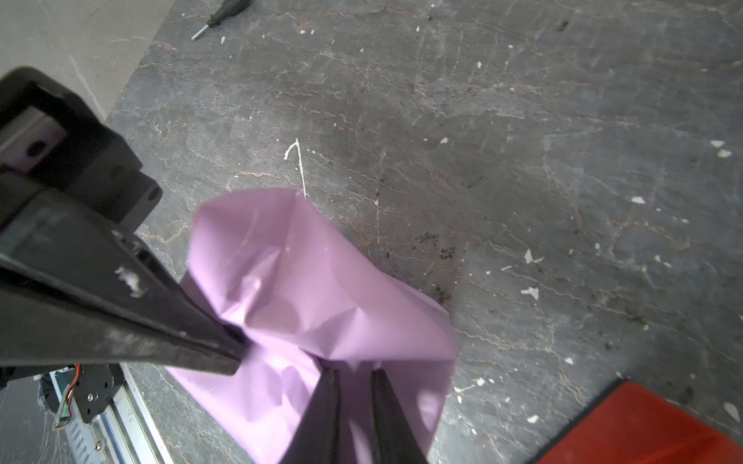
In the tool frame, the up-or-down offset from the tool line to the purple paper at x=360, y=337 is 0.017 m up.
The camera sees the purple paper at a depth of 0.089 m.
